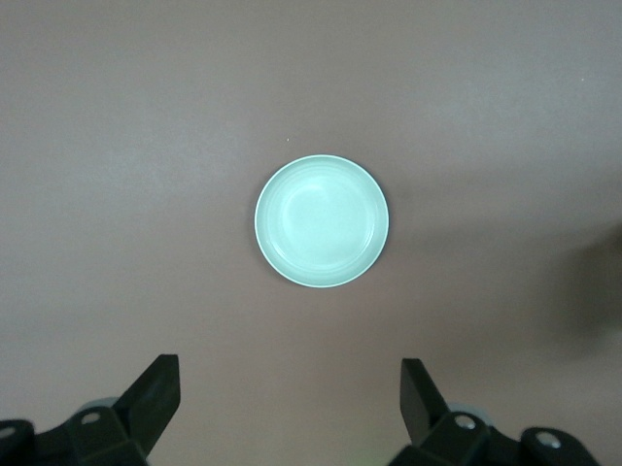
Input: Please tell me the depth of the point at (566, 441) as seen from the camera. In centimeters, please.
Output: 9.0 cm.
Input: Please tell me the depth of the point at (273, 383) as seen from the camera. In centimeters, please.
Output: 58.6 cm.
Input: Please tell me the depth of the point at (448, 187) as seen from the camera. In centimeters, please.
Output: 53.2 cm.
Input: Please tell me the depth of the point at (275, 139) as seen from the camera. In centimeters, please.
Output: 52.7 cm.
Input: Please tell me the depth of the point at (341, 322) as seen from the camera. In centimeters, please.
Output: 56.9 cm.
Input: Please tell me the depth of the point at (254, 425) as seen from the camera. In centimeters, please.
Output: 59.8 cm.
Input: how far away is the point at (324, 293) from the camera in this shot
In centimeters, please.
Output: 56.3 cm.
Input: Measure the straight-line distance from the point at (275, 139) to the point at (273, 383). In centimeters, please.
Output: 37.1 cm.
